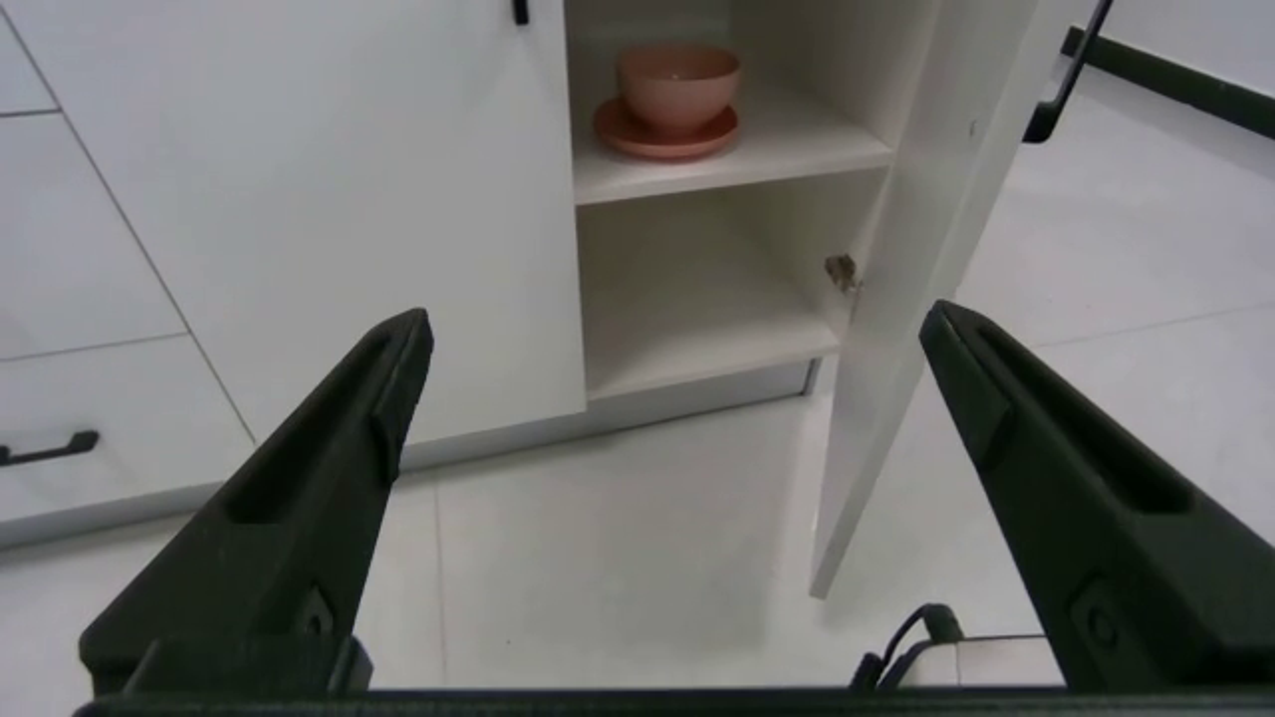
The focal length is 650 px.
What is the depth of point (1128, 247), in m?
1.34
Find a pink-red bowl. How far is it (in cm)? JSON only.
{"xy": [678, 84], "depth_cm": 67.6}
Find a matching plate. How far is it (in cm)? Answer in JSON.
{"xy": [668, 136], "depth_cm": 71.1}
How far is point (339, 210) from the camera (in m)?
0.58
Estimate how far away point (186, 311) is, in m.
0.61
